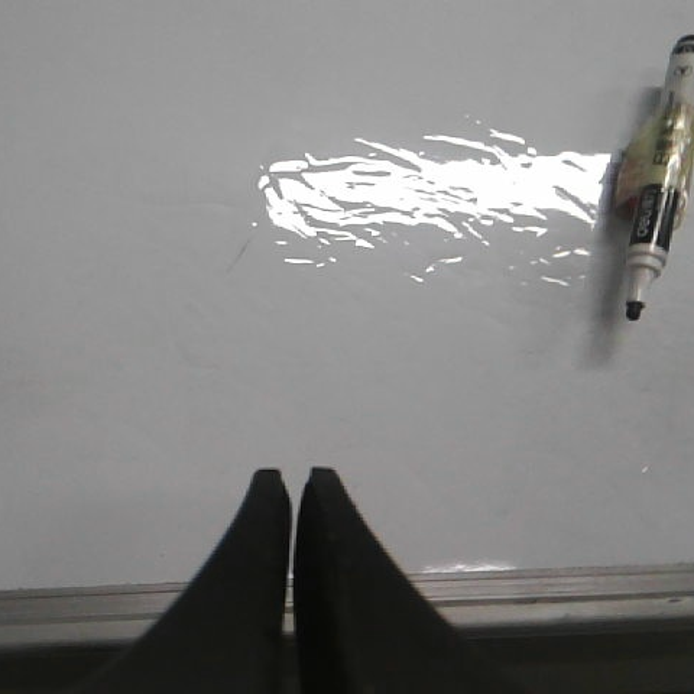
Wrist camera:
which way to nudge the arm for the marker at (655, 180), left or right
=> Right.
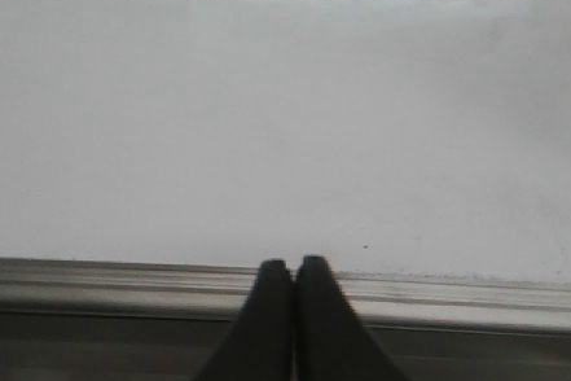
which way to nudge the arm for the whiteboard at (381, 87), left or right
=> Right.
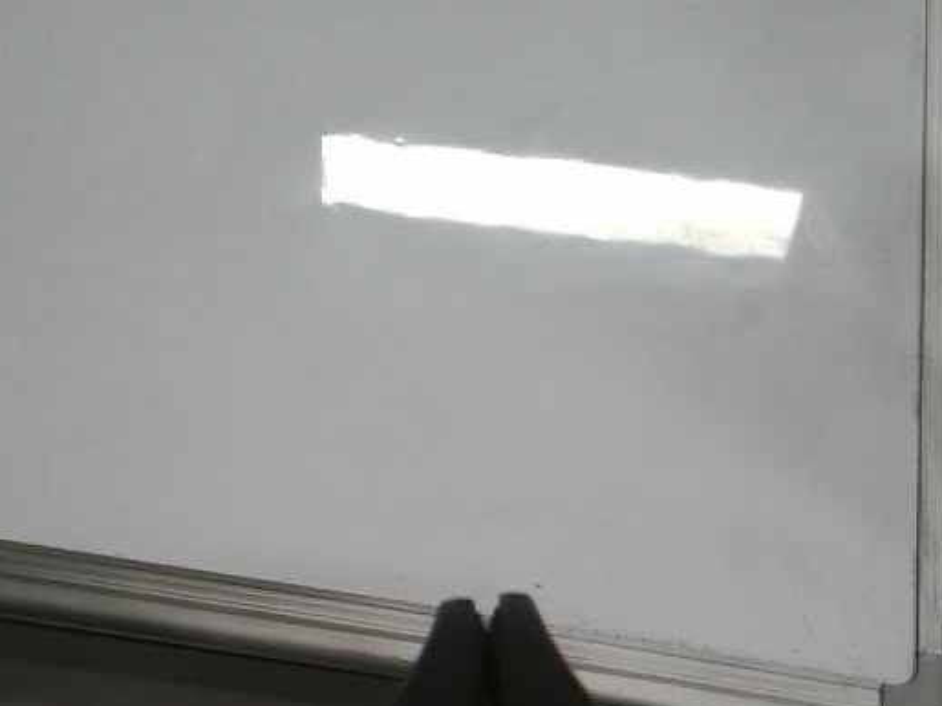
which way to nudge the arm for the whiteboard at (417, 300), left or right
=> Left.
